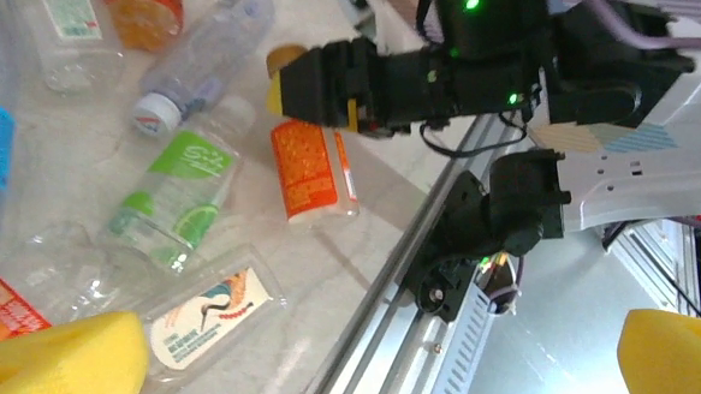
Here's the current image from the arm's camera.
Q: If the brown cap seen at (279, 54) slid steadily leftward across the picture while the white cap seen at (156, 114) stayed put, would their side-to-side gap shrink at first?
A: yes
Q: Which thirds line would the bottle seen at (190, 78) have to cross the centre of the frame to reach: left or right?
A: right
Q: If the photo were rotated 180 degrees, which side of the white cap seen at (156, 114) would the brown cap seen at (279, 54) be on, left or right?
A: left
